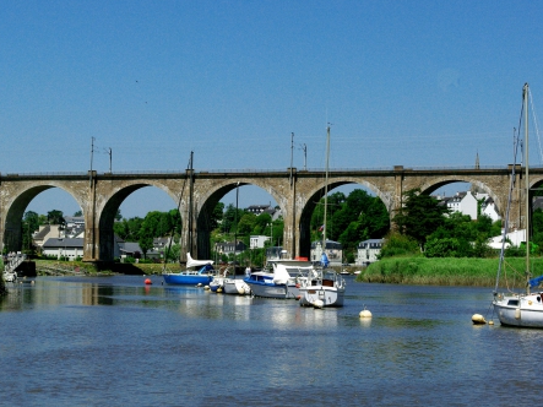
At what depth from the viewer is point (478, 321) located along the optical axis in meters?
35.1

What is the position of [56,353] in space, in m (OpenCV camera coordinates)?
(-5.35, 3.75, 24.28)

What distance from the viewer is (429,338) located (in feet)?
98.4

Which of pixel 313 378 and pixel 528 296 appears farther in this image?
pixel 528 296

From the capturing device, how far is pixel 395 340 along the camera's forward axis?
1168 inches

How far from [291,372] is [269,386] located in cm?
237

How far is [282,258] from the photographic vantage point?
195ft

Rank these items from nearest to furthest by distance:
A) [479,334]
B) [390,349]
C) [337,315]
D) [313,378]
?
[313,378], [390,349], [479,334], [337,315]

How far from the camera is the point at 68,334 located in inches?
1186

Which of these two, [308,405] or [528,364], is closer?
[308,405]

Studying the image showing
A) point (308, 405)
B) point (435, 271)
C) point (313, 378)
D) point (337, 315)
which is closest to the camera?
point (308, 405)

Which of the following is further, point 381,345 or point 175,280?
point 175,280

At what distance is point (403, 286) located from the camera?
73.8 meters

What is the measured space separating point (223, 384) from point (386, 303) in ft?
103

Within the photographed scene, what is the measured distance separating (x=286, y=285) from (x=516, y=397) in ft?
109

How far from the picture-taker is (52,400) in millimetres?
17034

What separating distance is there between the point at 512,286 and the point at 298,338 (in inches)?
1306

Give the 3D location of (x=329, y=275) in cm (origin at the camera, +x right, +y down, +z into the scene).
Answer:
(348, 433, 5918)

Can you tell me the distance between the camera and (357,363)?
924 inches

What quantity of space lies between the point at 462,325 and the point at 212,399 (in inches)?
763

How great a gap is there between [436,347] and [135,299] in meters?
28.1

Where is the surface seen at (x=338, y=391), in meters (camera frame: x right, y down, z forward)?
(1.30, 3.62, 18.83)

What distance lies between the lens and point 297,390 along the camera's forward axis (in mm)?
18833
